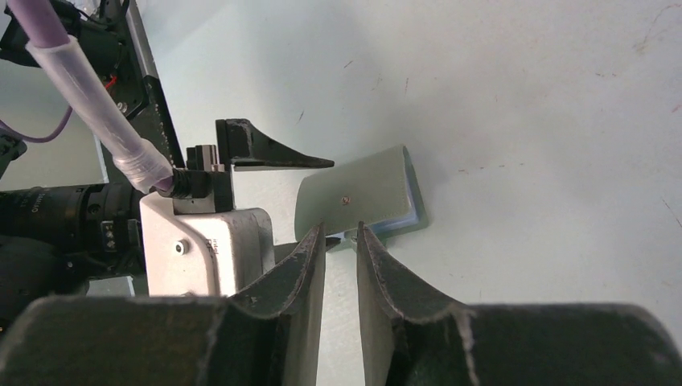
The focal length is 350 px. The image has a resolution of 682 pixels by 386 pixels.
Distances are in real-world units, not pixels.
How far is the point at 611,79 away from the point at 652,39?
0.118 ft

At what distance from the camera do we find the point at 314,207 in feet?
1.012

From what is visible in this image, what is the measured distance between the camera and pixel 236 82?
407mm

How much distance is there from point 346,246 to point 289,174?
99 millimetres

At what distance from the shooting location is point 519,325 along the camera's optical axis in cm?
3.2

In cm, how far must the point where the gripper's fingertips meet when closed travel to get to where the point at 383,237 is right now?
17.0

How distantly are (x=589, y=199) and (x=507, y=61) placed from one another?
128 mm

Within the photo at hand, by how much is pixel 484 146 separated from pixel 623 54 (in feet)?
0.383

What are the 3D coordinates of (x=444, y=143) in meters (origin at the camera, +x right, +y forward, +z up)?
(0.088, 0.303, 0.043)

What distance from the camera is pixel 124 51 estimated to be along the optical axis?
0.480m

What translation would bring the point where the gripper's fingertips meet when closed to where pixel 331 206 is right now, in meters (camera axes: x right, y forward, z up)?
(-0.009, 0.150, 0.006)

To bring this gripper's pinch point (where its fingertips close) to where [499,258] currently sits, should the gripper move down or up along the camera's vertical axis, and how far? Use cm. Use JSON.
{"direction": "down", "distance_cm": 3.6}

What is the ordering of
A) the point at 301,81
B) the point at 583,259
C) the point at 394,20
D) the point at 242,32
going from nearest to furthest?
the point at 583,259
the point at 394,20
the point at 301,81
the point at 242,32

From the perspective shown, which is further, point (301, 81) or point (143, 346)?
point (301, 81)

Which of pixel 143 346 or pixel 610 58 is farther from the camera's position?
pixel 610 58

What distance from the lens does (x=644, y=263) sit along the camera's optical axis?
240 millimetres

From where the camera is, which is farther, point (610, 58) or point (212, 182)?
point (610, 58)

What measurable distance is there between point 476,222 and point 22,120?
748 millimetres

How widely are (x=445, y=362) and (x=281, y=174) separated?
343 millimetres

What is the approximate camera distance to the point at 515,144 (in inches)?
11.02

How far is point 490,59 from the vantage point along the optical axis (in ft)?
0.965

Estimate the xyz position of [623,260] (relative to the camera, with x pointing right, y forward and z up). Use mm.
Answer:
(199, 244, -48)

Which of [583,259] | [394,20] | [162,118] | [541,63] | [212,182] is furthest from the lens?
[162,118]

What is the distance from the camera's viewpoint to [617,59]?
25.7 centimetres

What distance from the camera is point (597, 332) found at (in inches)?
1.23

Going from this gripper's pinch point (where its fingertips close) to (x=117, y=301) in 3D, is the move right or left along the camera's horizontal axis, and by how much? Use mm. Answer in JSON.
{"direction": "left", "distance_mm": 20}

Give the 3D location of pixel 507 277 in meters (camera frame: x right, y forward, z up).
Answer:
(0.130, 0.273, -0.067)
